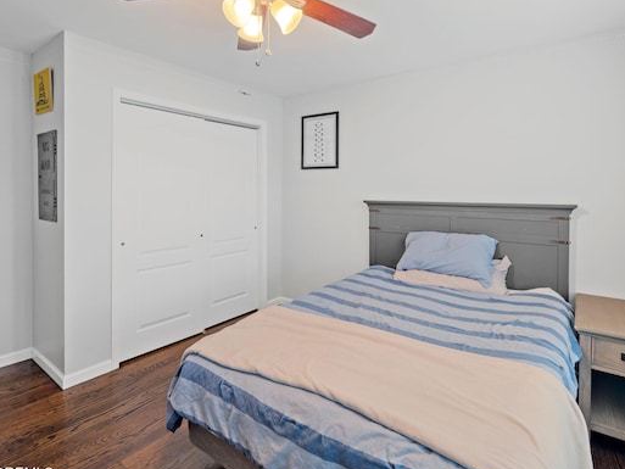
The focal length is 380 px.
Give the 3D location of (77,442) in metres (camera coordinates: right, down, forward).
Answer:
(-1.23, 1.09, 2.02)

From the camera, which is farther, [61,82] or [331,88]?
[331,88]

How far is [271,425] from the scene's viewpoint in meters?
1.29

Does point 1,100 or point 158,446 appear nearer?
point 158,446

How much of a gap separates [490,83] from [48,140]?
126 inches

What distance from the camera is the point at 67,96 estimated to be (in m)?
2.51

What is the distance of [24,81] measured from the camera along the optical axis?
286 cm

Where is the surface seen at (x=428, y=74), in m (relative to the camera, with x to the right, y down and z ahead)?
(0.94, -1.30, 3.08)

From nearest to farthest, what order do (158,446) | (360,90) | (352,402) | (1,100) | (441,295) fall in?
(352,402), (158,446), (441,295), (1,100), (360,90)

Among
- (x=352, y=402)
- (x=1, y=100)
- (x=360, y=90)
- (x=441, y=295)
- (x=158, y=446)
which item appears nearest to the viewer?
(x=352, y=402)

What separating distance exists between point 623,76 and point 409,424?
8.40 feet

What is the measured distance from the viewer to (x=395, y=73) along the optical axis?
3223mm

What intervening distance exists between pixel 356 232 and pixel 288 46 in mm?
1688

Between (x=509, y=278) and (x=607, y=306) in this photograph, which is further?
(x=509, y=278)

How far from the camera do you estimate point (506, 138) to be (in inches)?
109

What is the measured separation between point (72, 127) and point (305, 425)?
95.9 inches

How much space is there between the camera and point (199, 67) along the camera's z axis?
312cm

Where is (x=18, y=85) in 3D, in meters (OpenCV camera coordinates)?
(-2.14, -1.09, 2.84)

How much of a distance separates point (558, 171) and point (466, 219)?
0.69 m

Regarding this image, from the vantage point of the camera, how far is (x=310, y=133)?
12.7 feet

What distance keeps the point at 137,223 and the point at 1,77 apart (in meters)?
1.36

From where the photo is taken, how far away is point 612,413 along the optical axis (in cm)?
193

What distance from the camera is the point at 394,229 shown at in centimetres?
329
